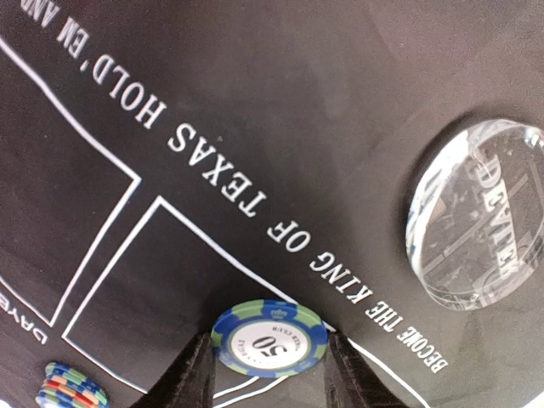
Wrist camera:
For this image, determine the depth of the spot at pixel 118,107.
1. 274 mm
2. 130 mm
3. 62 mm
3. 62 mm
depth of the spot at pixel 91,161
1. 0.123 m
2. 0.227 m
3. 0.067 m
3. 0.067 m
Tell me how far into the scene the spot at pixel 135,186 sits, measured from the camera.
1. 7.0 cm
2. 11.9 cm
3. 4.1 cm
1. 7.0 cm
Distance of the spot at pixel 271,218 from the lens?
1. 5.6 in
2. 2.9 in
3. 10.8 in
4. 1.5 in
2. 2.9 in
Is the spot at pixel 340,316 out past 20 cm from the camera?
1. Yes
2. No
2. No
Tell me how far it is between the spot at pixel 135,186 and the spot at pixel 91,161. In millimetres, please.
15 mm
